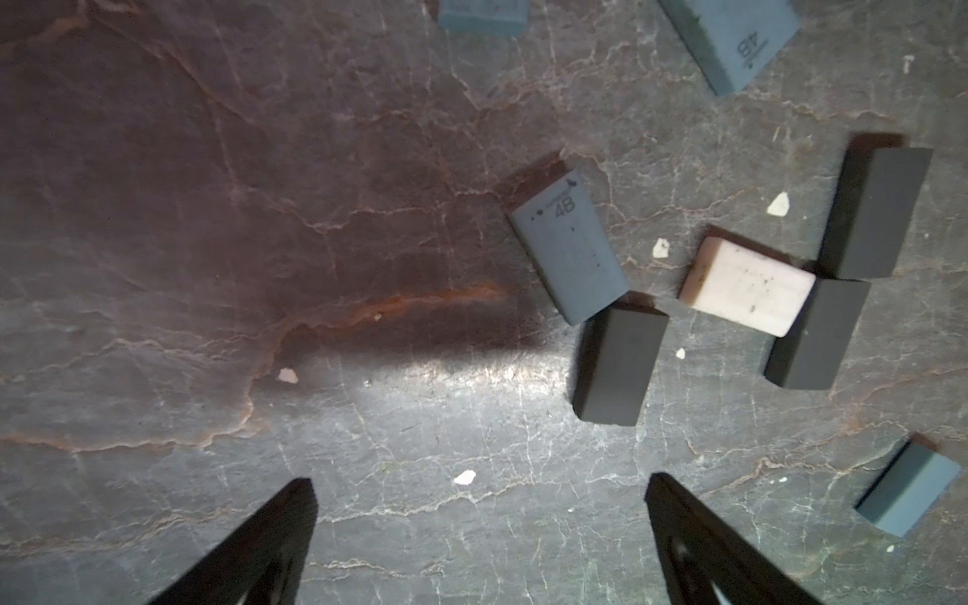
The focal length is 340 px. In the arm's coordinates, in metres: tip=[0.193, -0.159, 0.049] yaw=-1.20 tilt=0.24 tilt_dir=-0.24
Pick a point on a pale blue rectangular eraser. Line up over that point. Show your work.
Pale blue rectangular eraser: at (556, 221)
Where the gripper would land: (465, 406)
Error right in the image ≈ 0.029 m
Error up in the image ≈ 0.067 m
Image right, in the arm's axes = (cos(yaw), sin(yaw)) = (cos(-1.20), sin(-1.20)) = (0.362, -0.932)
Image up, in the arm's axes = (-sin(yaw), cos(yaw)) = (0.932, 0.362)
Move = error right × image right + error up × image up = 0.029 × (0.362, -0.932) + 0.067 × (0.932, 0.362) = (0.073, -0.003) m
New position = tip + move = (0.193, -0.159) + (0.073, -0.003) = (0.266, -0.162) m
Distance to move = √(0.073² + (-0.003)²) = 0.073 m
Already lined up (within 0.02 m)? 0.073 ≥ 0.02, so no
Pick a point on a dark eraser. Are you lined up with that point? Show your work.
Dark eraser: at (808, 351)
Where the gripper would land: (465, 406)
Error right in the image ≈ 0.139 m
Error up in the image ≈ 0.017 m
Image right, in the arm's axes = (cos(yaw), sin(yaw)) = (cos(-1.20), sin(-1.20)) = (0.362, -0.932)
Image up, in the arm's axes = (-sin(yaw), cos(yaw)) = (0.932, 0.362)
Move = error right × image right + error up × image up = 0.139 × (0.362, -0.932) + 0.017 × (0.932, 0.362) = (0.066, -0.123) m
New position = tip + move = (0.193, -0.159) + (0.066, -0.123) = (0.259, -0.282) m
Distance to move = √(0.066² + (-0.123)²) = 0.140 m
Lined up (within 0.02 m)? 0.140 ≥ 0.02, so no
